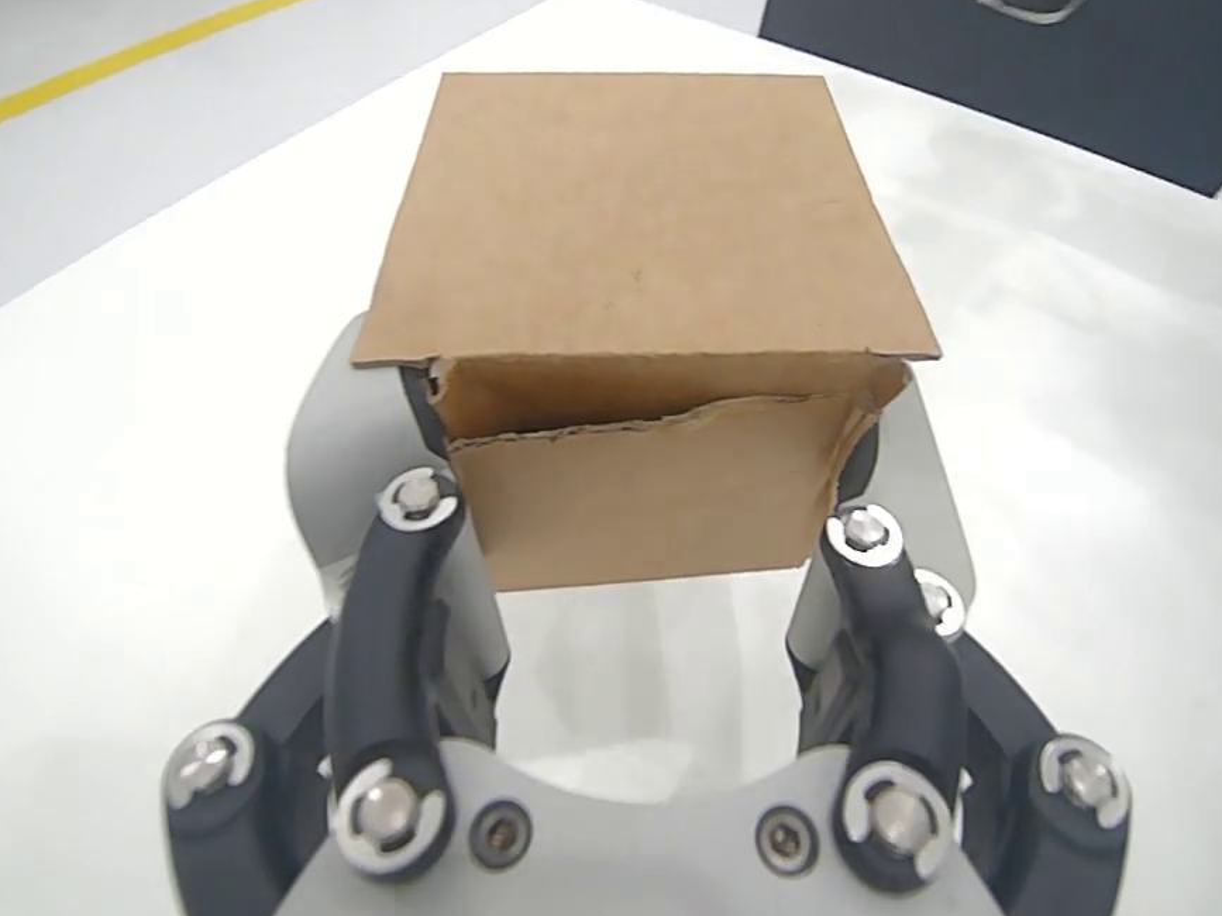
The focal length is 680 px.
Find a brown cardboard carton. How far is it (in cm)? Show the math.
Location: (661, 309)
Opposite edges: (361, 331), (932, 331)
Span in pixels = 932 - 361 = 571 px
Physical span ≈ 8.2 cm
Depth = focal length × physical span / span in pixels = 680 × 8.2 / 571 = 9.8 cm
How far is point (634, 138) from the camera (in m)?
0.124
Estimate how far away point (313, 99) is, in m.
1.626
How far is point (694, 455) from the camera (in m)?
0.110
